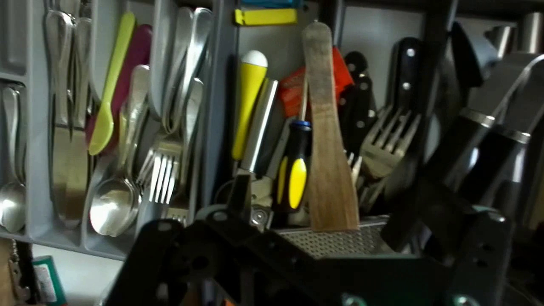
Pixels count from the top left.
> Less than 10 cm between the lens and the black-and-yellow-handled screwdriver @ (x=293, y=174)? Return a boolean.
false
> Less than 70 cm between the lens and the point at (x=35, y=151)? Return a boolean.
true
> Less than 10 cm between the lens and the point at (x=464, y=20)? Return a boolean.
false
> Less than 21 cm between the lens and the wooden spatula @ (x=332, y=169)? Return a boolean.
false
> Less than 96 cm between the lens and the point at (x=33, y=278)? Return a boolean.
true
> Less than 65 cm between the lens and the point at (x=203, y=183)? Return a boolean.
true
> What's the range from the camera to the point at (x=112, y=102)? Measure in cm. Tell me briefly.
34.2 cm, roughly.
